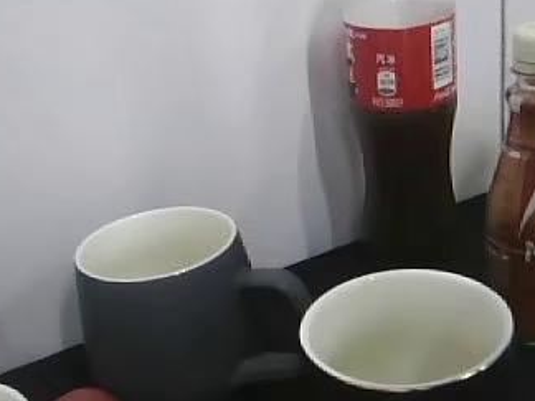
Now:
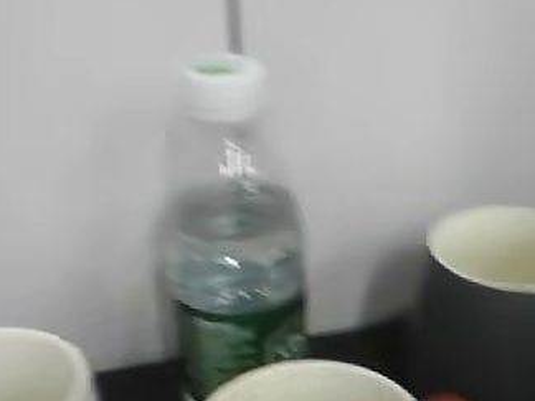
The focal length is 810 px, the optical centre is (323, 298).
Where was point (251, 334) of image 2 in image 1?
out of view
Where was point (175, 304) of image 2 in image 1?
out of view
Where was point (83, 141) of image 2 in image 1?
out of view
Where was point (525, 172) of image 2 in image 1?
[182, 177]
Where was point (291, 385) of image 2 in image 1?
out of view
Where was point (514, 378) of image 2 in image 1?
[172, 362]
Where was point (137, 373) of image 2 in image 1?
out of view
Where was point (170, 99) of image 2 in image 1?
out of view
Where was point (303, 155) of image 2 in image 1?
out of view
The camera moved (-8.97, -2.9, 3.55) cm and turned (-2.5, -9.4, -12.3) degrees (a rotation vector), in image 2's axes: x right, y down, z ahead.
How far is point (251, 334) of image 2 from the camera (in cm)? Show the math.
In image 1: out of view, so can't triangulate
Estimated depth ~ 32.0 cm
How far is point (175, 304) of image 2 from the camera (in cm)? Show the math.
In image 1: out of view, so can't triangulate
Estimated depth ~ 32.5 cm
